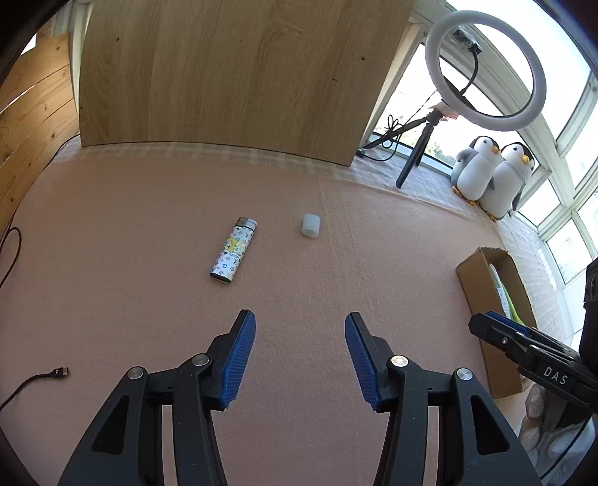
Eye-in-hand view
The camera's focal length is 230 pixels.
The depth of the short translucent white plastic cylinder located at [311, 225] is 28.2 cm.
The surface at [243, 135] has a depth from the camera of 34.7 cm.
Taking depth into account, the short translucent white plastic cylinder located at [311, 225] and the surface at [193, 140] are 26.5 cm apart.
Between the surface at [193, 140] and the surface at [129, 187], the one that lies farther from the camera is the surface at [193, 140].
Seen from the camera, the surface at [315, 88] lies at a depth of 30.1 cm.
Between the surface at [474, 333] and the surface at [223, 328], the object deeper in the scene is the surface at [223, 328].
